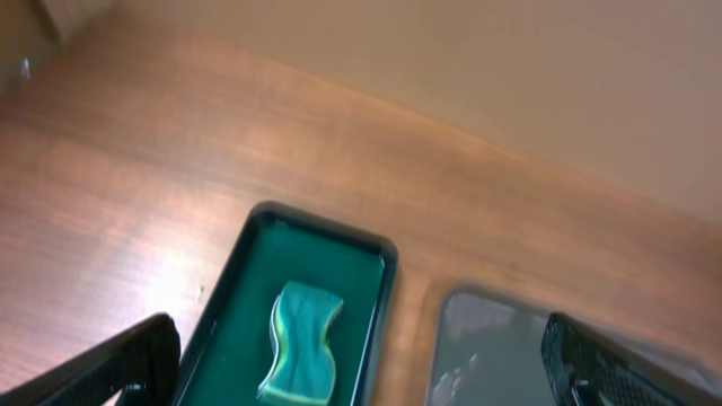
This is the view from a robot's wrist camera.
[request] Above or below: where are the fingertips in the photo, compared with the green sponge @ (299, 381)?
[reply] above
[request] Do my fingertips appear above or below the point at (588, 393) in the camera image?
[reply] above
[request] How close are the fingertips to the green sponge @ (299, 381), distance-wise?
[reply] approx. 12.0 in
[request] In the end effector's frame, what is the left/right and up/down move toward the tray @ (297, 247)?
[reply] left by 3.1 in and down by 7.0 in
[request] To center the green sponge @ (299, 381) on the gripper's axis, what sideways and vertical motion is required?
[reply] left by 2.4 in and down by 9.6 in
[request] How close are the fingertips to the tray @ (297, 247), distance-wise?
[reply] approx. 14.6 in
